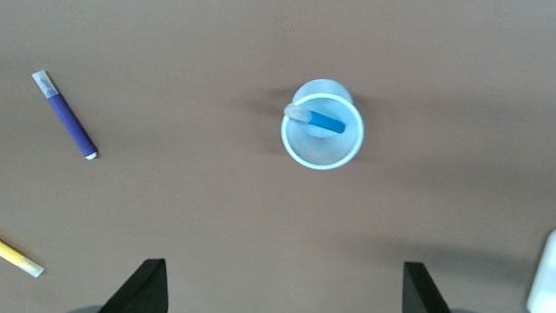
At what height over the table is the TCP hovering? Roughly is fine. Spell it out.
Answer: fifteen inches
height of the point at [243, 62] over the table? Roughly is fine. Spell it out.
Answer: zero inches
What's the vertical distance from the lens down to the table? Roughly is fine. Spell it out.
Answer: twenty-one inches
